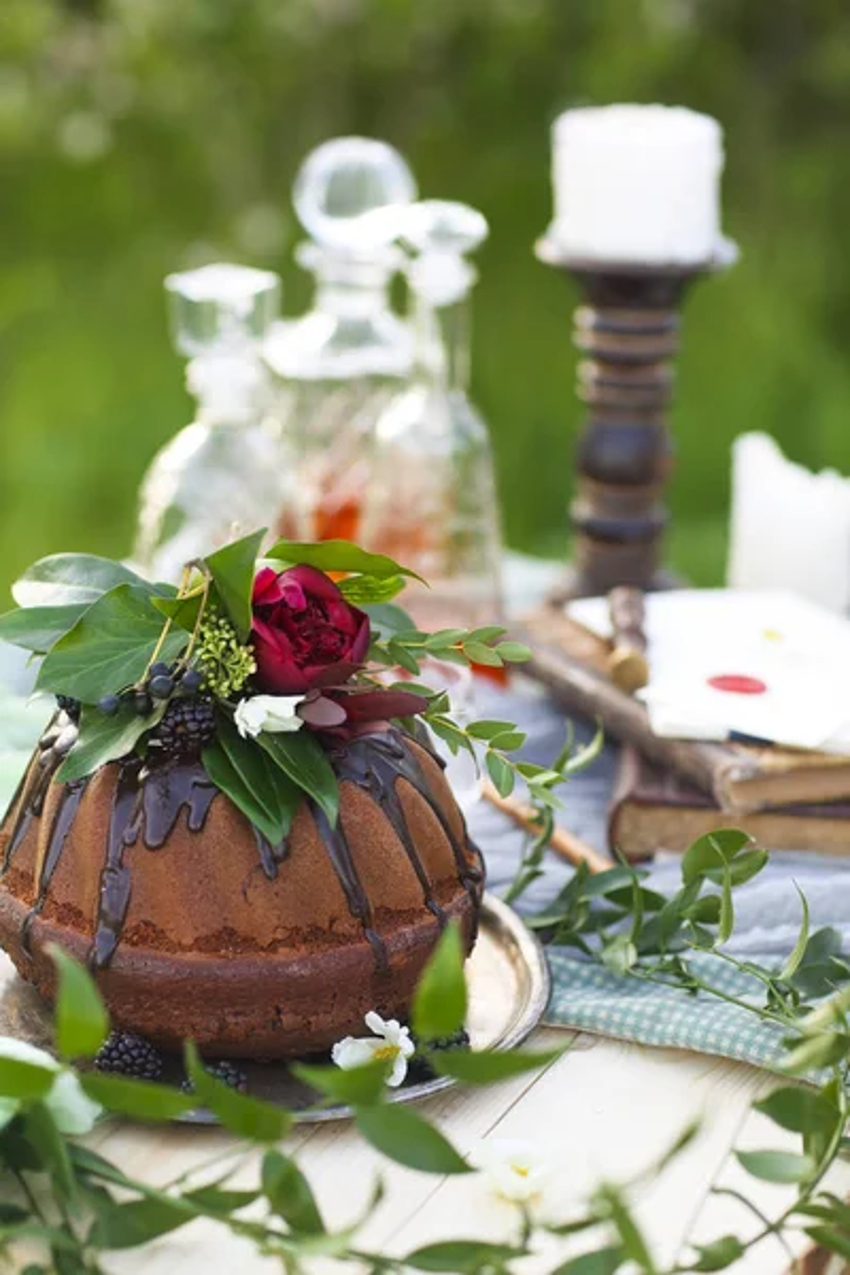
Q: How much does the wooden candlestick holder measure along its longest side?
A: My estimate is 0.5 feet.
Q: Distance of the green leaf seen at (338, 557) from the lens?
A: 3.4 feet or so.
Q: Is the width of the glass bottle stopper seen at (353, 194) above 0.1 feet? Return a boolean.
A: True
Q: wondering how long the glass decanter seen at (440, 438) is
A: Approximately 0.7 feet.
